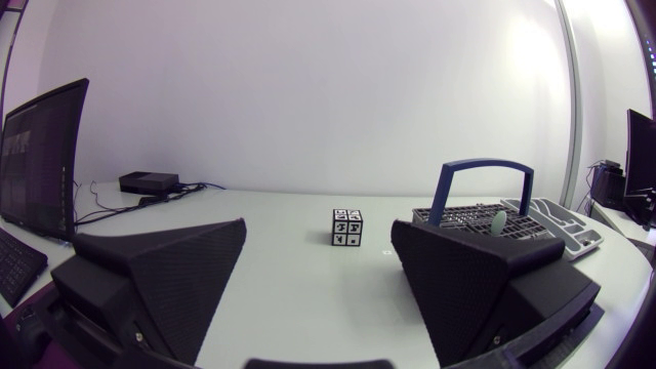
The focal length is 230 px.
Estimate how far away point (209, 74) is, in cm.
73.4
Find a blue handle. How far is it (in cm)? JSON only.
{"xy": [452, 167], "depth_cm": 26.3}
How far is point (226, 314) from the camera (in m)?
0.251
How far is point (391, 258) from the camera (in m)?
0.412
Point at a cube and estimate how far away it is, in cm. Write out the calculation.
Position in the image: (346, 218)
Opposite edges: (332, 227), (362, 227)
Span in pixels = 362 − 332 = 30 px
Real span ≈ 6.0 cm
Distance from the camera = focal length × real span / span in pixels = 230 × 6.0 / 30 = 46.0 cm
